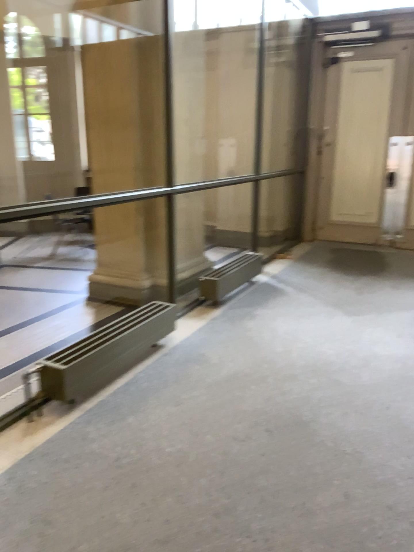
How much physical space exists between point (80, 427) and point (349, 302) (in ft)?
9.74

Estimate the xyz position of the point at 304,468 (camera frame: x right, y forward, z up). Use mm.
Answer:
(457, 2195, -919)

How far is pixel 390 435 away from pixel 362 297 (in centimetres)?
238

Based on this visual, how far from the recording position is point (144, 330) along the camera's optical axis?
3215mm

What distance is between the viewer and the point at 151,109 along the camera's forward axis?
4.25m

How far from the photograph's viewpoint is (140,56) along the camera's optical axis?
411cm

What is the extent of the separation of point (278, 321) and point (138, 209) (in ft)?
5.66

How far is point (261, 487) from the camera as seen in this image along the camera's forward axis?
6.80 ft

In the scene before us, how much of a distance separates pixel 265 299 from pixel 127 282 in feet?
4.55

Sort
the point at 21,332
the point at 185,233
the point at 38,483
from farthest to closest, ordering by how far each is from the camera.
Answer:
the point at 185,233 > the point at 21,332 > the point at 38,483

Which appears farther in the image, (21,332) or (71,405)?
(21,332)

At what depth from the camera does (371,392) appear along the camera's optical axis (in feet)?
9.42

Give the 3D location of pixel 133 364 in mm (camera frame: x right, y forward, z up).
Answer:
(-518, 3229, -629)

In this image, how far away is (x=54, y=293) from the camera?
4812mm

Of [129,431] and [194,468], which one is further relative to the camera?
[129,431]

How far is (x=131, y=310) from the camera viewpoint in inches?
142

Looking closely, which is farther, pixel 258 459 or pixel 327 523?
pixel 258 459

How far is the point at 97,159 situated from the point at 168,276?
131cm

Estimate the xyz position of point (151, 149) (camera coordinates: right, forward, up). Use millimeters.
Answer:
(-534, 4336, 1178)

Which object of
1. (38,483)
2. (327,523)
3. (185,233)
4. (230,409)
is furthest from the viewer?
(185,233)

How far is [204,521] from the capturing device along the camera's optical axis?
1.88 metres

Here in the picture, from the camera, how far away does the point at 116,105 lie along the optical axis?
4180 mm

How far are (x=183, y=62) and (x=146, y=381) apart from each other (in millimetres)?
3143
